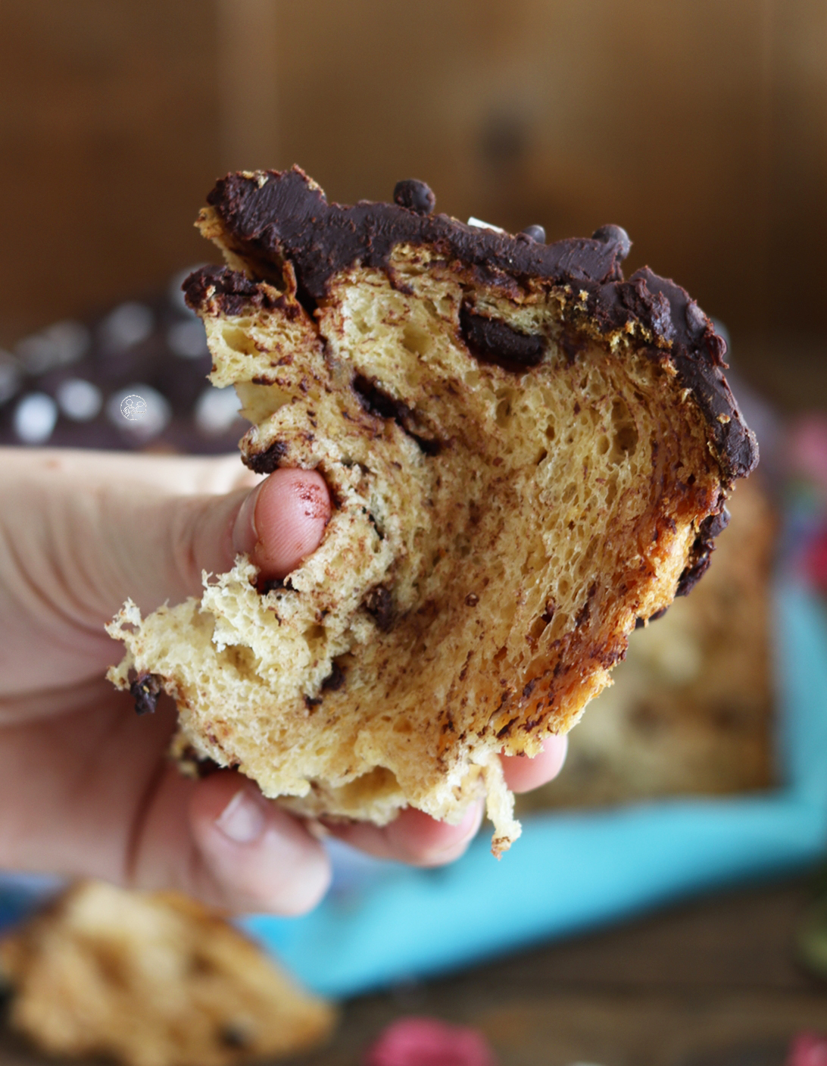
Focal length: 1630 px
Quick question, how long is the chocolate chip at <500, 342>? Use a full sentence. Judging from the image, the chocolate chip at <500, 342> is about 13 millimetres long.
